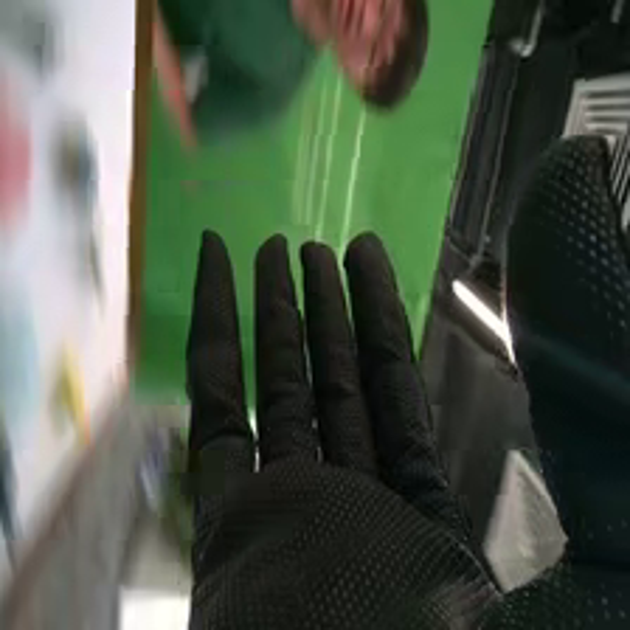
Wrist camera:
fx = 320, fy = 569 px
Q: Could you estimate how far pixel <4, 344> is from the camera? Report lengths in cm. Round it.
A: about 22 cm
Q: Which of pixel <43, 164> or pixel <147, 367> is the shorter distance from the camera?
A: pixel <43, 164>
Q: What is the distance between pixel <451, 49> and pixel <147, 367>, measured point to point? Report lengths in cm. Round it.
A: about 140 cm
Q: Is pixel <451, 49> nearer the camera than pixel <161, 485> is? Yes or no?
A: yes
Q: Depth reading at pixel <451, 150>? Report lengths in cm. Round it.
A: about 122 cm
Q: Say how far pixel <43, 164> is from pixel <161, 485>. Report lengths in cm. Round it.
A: about 284 cm
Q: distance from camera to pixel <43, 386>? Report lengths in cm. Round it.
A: about 26 cm
